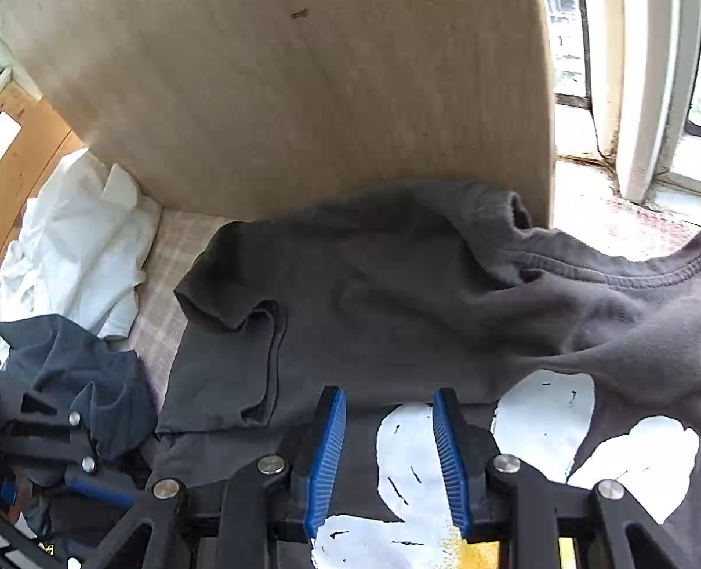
Prompt: is pixel (x=255, y=479) behind pixel (x=139, y=401) depth-wise
a) Yes b) No
Response: b

Prompt: How far are pixel (x=139, y=401) and pixel (x=123, y=87) from each other?
a) 29.7 centimetres b) 123.1 centimetres c) 76.6 centimetres d) 47.7 centimetres
Response: a

Prompt: Estimate how far from the lens pixel (x=243, y=212) is.
a) 60.1 centimetres b) 97.4 centimetres c) 22.9 centimetres d) 37.1 centimetres
Response: d

Prompt: When you look at this photo, can you tell me which of the two, pixel (x=123, y=87) or pixel (x=353, y=54), is positioned farther away from the camera that took it?
a) pixel (x=123, y=87) b) pixel (x=353, y=54)
Response: a

